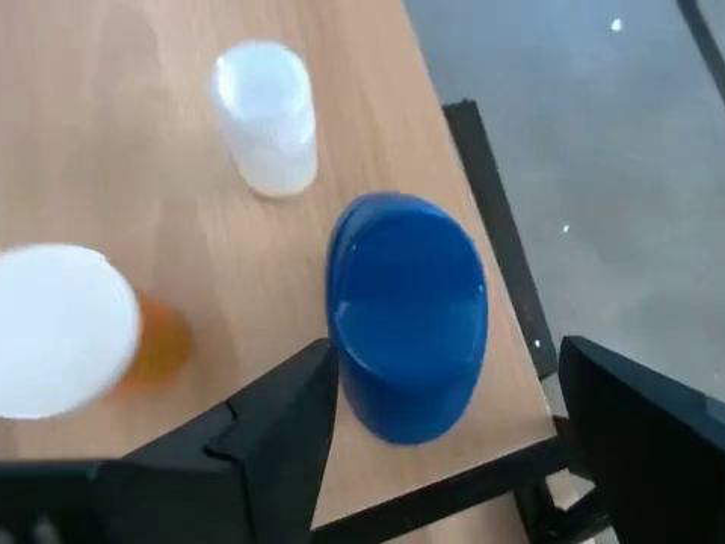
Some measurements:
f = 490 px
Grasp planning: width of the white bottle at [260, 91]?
approximately 3.1 cm
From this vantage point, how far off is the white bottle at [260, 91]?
approximately 15.2 cm
